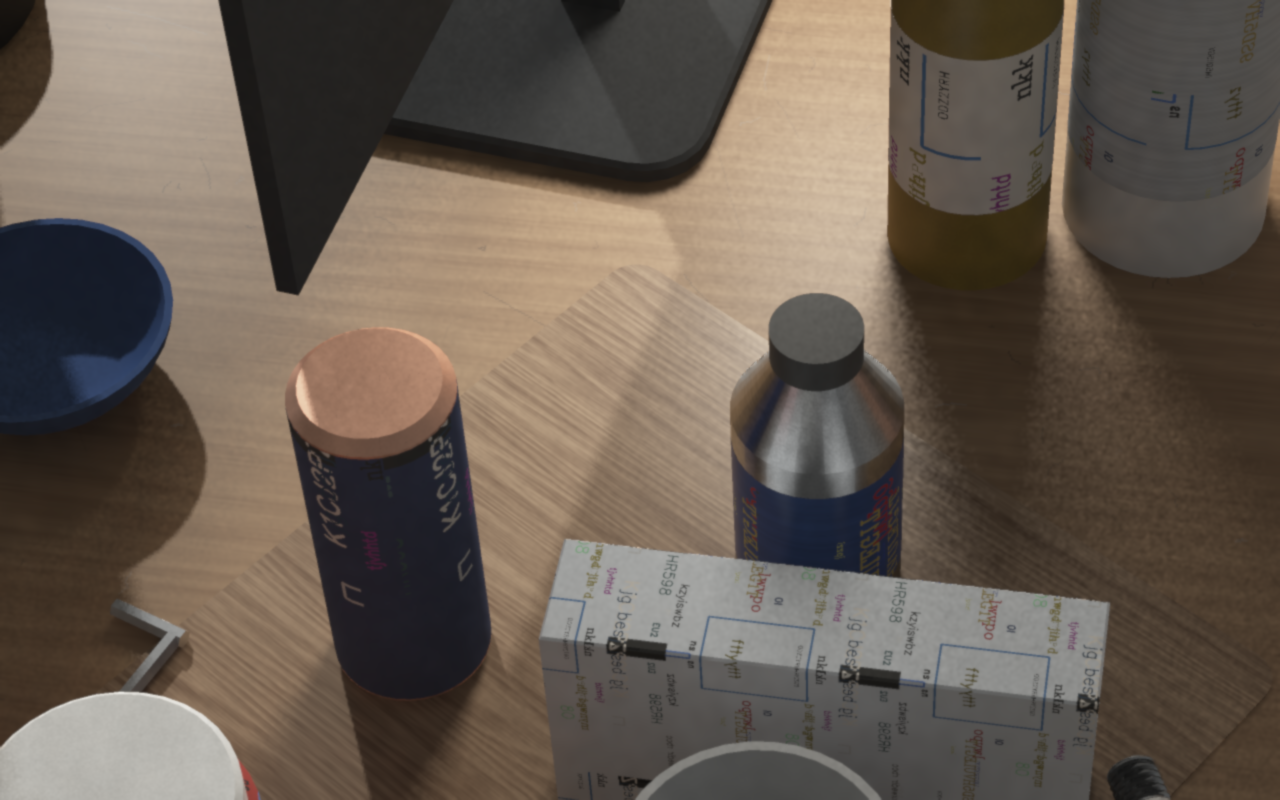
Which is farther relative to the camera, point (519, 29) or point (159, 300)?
point (519, 29)

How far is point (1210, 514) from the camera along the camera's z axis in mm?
1073

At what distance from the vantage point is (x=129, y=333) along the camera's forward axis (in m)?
1.144

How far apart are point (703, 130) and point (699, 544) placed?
19.6 cm

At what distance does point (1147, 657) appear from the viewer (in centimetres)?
103.3

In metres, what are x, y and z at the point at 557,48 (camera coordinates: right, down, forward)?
(-0.033, -0.139, 1.229)

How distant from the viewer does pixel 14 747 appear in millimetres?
875

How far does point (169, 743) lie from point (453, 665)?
0.167m

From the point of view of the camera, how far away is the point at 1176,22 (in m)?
1.053

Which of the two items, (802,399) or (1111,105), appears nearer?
(802,399)

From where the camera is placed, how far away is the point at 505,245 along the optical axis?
1.174 metres

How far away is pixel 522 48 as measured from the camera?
1230mm

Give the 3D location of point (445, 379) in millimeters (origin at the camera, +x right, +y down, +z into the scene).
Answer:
(-60, -6, 951)

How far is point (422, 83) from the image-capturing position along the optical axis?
1220 mm

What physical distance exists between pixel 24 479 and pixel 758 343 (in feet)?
0.881

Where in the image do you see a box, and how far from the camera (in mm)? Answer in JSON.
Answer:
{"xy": [816, 675], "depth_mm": 926}

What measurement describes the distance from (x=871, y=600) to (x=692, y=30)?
0.361 m

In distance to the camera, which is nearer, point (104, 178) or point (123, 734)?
point (123, 734)
